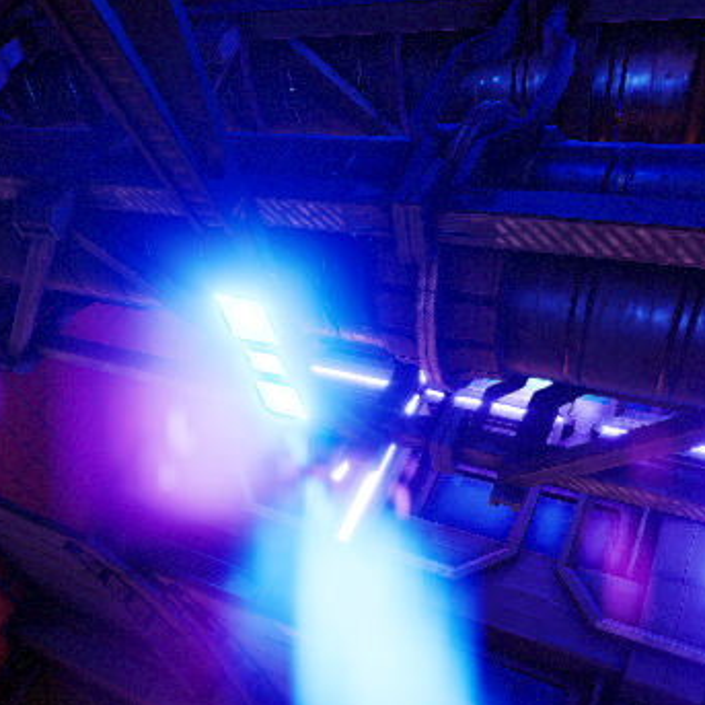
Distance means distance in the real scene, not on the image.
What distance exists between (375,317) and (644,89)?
2788mm

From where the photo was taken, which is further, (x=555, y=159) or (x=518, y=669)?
(x=518, y=669)

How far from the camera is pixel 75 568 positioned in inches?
306

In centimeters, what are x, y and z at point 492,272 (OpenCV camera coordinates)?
(74, -40, 377)

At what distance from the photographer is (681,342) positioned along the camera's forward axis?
3.51 metres

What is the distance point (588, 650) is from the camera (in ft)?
27.7

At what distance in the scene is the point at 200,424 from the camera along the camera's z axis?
13.4 m

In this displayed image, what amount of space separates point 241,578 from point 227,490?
1.59m

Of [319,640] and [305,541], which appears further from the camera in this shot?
[305,541]

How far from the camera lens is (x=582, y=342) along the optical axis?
12.3 feet

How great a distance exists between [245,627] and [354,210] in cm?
426

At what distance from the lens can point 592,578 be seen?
9135 mm

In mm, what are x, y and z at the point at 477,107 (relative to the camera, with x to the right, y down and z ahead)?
(684, -1326, 4086)

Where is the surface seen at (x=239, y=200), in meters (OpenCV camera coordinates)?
(-0.37, -0.47, 2.21)

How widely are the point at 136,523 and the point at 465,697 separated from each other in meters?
9.05

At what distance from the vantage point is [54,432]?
35.1 ft

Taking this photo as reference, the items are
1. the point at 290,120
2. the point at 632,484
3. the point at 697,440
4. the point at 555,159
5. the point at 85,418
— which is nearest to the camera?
the point at 697,440

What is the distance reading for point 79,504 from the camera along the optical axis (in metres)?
11.4

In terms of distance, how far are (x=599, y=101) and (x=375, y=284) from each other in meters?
2.68

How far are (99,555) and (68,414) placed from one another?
5323 mm

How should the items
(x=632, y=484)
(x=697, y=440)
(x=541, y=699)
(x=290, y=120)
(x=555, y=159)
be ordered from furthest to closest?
1. (x=541, y=699)
2. (x=290, y=120)
3. (x=632, y=484)
4. (x=555, y=159)
5. (x=697, y=440)

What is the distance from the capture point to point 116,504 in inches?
466
